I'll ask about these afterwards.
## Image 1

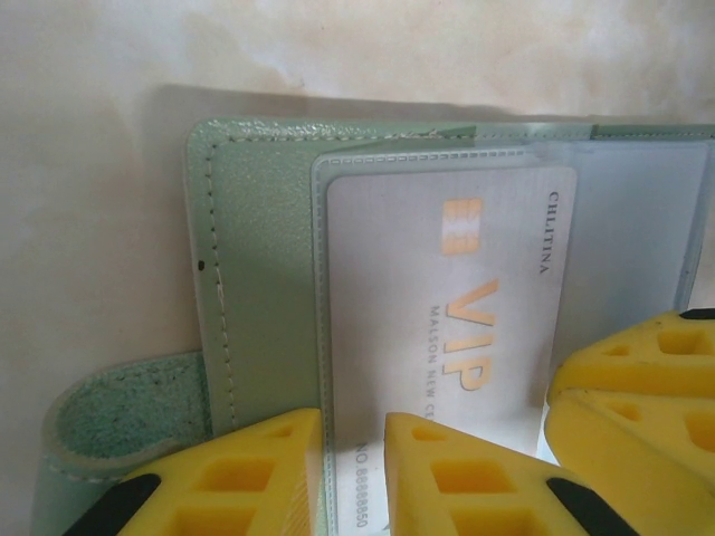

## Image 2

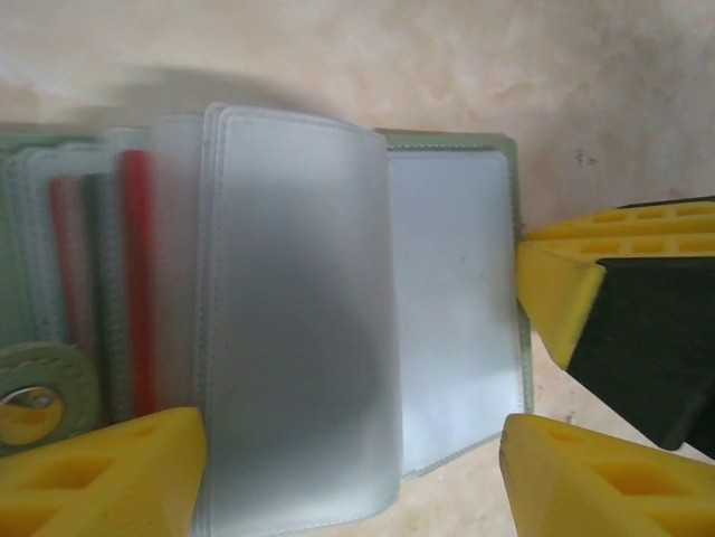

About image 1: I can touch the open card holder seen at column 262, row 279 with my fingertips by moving 0.6 inches left, 1.4 inches up and 0.0 inches back.
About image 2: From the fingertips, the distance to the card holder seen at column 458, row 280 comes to 2.5 inches.
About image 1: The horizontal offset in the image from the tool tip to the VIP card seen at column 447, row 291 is 0.8 inches right.
